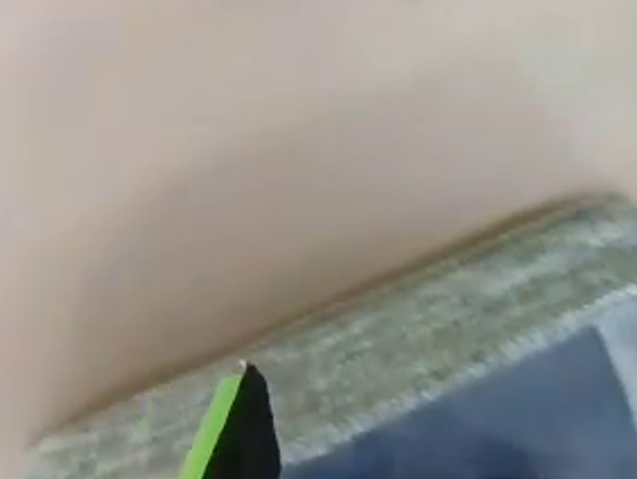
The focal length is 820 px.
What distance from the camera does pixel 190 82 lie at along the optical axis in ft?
0.947

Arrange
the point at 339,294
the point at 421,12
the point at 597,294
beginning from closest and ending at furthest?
the point at 597,294
the point at 421,12
the point at 339,294

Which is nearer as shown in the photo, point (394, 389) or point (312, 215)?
point (394, 389)

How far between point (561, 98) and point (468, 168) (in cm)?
4.3

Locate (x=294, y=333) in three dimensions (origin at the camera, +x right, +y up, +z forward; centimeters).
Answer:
(-0.9, -3.4, 29.7)

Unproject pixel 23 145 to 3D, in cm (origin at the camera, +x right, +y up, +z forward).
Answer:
(-11.2, 3.3, 29.5)

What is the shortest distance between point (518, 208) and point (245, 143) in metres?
0.104

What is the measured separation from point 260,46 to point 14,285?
134mm

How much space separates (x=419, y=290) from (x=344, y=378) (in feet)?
0.170

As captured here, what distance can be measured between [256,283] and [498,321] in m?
0.103

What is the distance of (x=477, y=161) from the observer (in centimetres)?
29.4

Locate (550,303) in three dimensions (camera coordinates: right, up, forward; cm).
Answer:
(6.8, -2.0, 23.4)

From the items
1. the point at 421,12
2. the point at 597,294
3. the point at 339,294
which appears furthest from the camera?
the point at 339,294

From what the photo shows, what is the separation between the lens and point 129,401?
12.21 inches

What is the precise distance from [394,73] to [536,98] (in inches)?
2.10

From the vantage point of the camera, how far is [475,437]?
31.5 cm

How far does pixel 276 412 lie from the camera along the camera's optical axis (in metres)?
0.247

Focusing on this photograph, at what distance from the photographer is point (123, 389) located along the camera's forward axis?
0.317 m

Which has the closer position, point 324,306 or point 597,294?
point 597,294

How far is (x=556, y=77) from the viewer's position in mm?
286

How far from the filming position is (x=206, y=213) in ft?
0.984

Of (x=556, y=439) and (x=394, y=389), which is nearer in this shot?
(x=394, y=389)

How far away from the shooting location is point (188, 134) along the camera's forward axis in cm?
29.3
